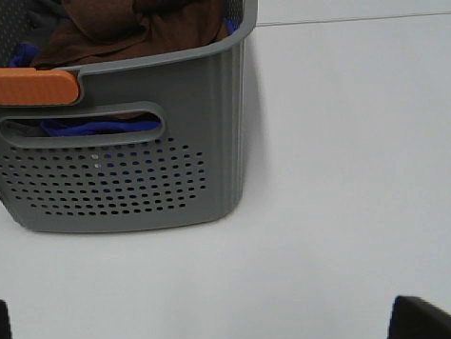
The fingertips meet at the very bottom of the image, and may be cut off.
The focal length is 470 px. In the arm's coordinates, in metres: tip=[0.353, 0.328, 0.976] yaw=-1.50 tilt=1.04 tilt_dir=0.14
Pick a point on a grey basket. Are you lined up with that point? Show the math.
Grey basket: at (121, 182)
Going straight down, the gripper lands: below the image
Offset right in the image ≈ -0.080 m
Offset up in the image ≈ 0.209 m
Image right, in the arm's axes = (cos(yaw), sin(yaw)) = (cos(-1.50), sin(-1.50)) = (0.071, -0.997)
Image up, in the arm's axes = (-sin(yaw), cos(yaw)) = (0.997, 0.071)
Move = offset right · image right + offset up · image up = -0.080 · (0.071, -0.997) + 0.209 · (0.997, 0.071) = (0.203, 0.095) m
Goal = tip + move = (0.353, 0.328) + (0.203, 0.095) = (0.556, 0.423) m
Length of the move = √(0.203² + 0.095²) = 0.224 m
Lined up (within 0.02 m)? 0.224 ≥ 0.02, so no
